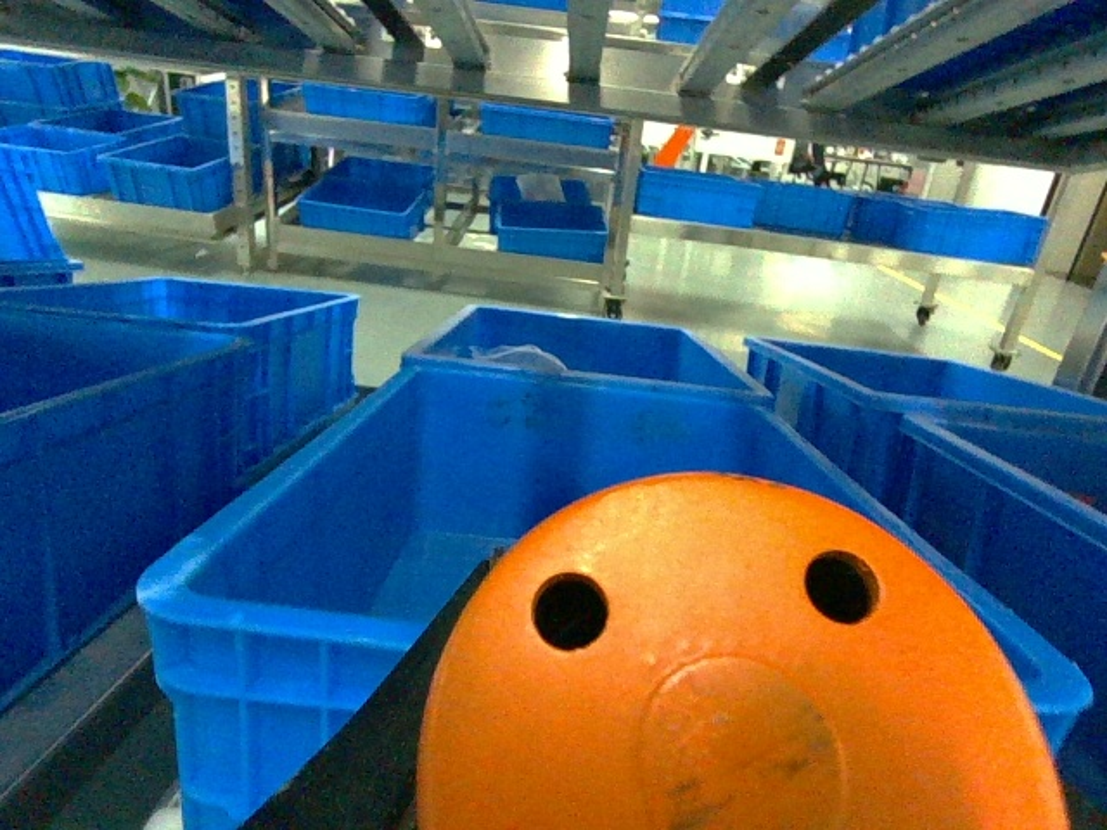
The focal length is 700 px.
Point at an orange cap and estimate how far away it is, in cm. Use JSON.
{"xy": [704, 652], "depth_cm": 6.7}
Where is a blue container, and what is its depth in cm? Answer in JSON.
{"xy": [298, 329], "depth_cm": 82.7}
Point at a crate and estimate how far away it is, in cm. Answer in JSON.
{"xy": [279, 630], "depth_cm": 21.0}
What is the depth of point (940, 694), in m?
0.065
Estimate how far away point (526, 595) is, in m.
0.075
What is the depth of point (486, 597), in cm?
7.7
